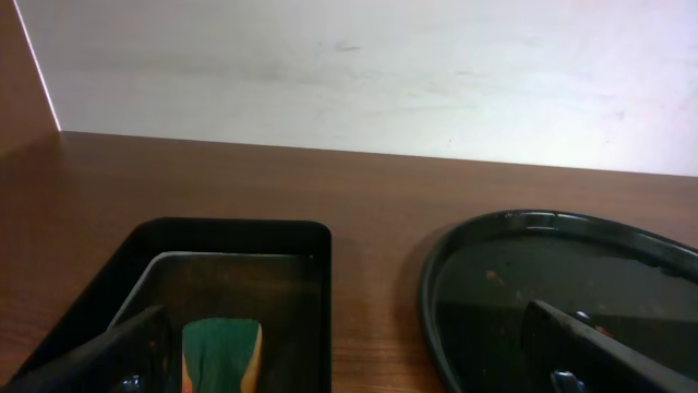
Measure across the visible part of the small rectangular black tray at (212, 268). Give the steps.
Real size: about 18.9 cm
Edge pixels: (75, 301), (329, 308)
Size in the image = sqrt((329 - 75)^2 + (308 - 301)^2) = 254 px
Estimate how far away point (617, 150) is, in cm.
60.1
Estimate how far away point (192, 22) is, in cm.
54.0
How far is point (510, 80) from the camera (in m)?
0.556
